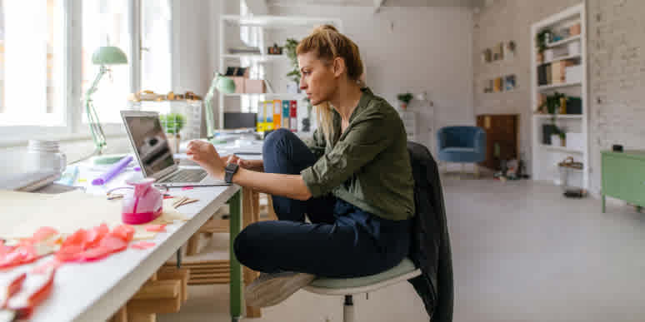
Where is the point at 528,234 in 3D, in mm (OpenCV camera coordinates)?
(1615, 574, 2834)

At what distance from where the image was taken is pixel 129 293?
0.48 m

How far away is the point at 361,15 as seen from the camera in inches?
280

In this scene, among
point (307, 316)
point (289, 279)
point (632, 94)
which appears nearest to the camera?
point (289, 279)

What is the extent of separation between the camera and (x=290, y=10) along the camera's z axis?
7.02 metres

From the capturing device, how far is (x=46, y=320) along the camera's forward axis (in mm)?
355

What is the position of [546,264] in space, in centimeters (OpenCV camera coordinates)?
(137, 63, 222)

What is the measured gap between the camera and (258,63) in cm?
540

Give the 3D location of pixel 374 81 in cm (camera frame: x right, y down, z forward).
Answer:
(103, -157, 716)

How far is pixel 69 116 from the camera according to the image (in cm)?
175

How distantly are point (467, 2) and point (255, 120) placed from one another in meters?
5.59

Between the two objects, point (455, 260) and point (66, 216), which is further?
point (455, 260)

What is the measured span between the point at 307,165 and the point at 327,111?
8.2 inches

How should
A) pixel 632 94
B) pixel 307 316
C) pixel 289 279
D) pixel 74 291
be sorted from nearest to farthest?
pixel 74 291 → pixel 289 279 → pixel 307 316 → pixel 632 94

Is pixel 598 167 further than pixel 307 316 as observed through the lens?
Yes

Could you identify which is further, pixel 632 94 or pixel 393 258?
pixel 632 94

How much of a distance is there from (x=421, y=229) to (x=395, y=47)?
670 centimetres

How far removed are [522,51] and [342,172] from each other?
604 cm

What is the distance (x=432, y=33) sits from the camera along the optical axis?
723 centimetres

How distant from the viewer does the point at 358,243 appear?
3.14ft

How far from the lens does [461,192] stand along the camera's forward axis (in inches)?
184

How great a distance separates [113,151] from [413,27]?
6.46m

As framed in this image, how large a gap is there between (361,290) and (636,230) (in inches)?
122
